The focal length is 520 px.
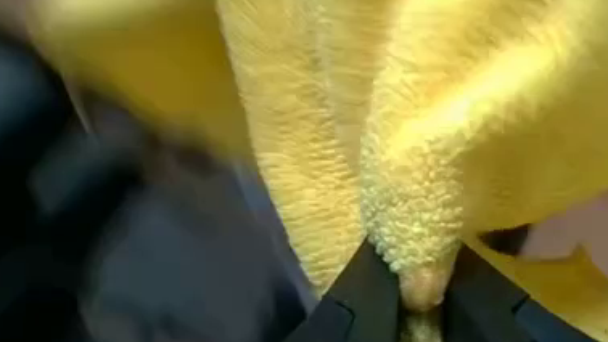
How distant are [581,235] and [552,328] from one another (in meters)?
0.300

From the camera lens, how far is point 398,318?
7.0 centimetres

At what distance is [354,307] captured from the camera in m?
0.072

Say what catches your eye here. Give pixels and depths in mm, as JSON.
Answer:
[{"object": "yellow towel", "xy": [409, 259], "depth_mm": 81}]

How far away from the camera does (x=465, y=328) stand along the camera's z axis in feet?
0.225

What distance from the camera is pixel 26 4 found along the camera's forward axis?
349 mm

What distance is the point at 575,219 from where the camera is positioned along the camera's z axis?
31.8 cm

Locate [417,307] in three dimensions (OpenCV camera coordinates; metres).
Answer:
(0.018, 0.022, 0.081)

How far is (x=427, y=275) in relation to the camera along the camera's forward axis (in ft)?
0.265

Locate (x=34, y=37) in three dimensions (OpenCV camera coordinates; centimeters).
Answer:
(-17.3, -8.7, 36.1)

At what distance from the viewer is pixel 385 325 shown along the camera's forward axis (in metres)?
0.067

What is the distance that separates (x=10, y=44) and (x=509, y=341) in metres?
0.391

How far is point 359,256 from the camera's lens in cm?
9.1
